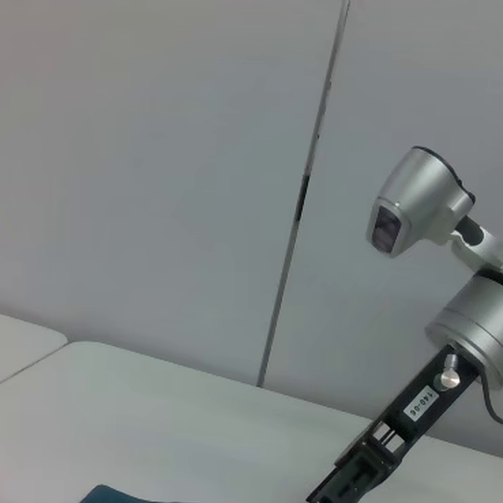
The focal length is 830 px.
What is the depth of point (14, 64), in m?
0.792
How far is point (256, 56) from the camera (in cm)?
73.1
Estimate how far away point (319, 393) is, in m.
0.803
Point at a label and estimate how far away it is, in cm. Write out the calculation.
Location: (427, 395)
Endpoints: (409, 416), (433, 389)
Size in the image = sqrt((433 - 409)**2 + (416 - 389)**2) = 36 px
Real size ~ 2.0 cm
Distance from the camera = focal length * real size / size in the image = 830 * 2.0 / 36 = 46.1 cm
